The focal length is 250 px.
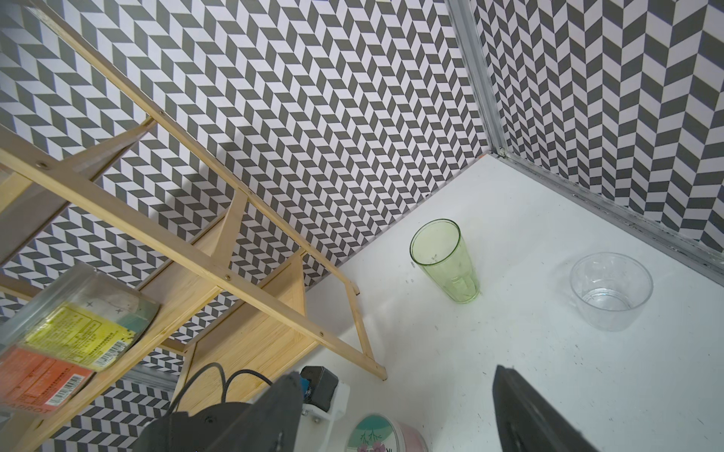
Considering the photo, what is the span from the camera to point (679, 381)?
26.4 centimetres

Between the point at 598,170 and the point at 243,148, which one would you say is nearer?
the point at 598,170

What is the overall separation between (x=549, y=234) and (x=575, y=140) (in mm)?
173

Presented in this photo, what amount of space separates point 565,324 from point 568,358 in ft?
0.14

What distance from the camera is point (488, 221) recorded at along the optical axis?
52.3cm

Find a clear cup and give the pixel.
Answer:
(611, 290)

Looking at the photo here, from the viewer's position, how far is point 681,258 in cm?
33.6

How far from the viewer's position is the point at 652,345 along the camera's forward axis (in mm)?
291

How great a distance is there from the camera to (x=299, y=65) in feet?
1.60

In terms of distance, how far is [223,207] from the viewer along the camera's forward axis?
57.9 cm

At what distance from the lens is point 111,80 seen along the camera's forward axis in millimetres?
298

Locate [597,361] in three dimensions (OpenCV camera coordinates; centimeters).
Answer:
(26.1, 14.0, 30.7)

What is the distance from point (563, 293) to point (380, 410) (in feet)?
1.06

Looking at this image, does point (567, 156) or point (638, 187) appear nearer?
point (638, 187)

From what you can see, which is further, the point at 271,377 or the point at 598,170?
the point at 598,170

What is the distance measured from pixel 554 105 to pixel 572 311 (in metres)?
0.34

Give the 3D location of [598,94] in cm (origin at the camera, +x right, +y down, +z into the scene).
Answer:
(31.6, -19.7, 36.9)

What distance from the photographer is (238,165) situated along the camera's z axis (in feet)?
1.79
